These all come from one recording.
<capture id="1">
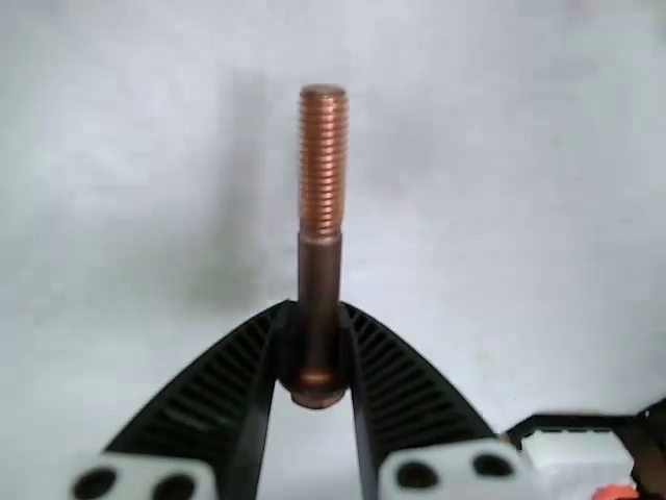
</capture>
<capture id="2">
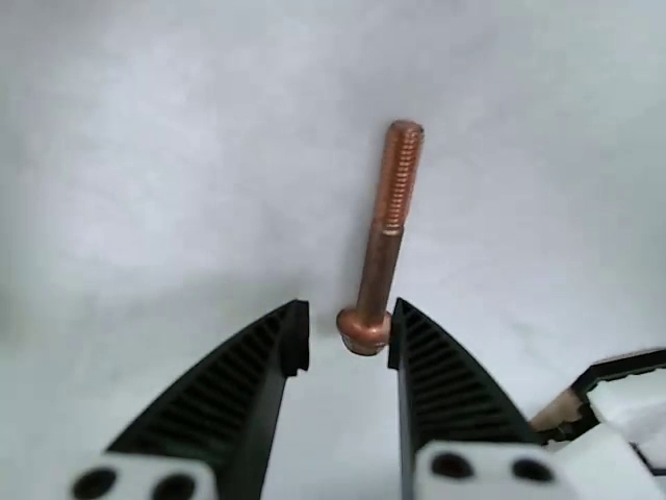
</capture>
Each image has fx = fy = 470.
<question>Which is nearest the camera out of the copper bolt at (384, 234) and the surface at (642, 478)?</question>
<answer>the copper bolt at (384, 234)</answer>
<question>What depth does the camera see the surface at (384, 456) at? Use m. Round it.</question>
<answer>0.23 metres</answer>
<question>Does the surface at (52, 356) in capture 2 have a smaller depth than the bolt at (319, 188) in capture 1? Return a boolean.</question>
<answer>false</answer>
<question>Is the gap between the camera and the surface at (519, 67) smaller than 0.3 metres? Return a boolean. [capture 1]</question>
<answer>true</answer>
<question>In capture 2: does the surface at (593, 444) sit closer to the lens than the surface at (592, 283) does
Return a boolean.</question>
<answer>false</answer>
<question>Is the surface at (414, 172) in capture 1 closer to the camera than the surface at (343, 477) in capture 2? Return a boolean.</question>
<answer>true</answer>
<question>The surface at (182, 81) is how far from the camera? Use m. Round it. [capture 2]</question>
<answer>0.11 metres</answer>
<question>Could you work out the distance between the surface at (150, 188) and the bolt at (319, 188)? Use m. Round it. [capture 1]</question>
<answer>0.05 metres</answer>
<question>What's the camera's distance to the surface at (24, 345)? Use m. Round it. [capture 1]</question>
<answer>0.15 metres</answer>
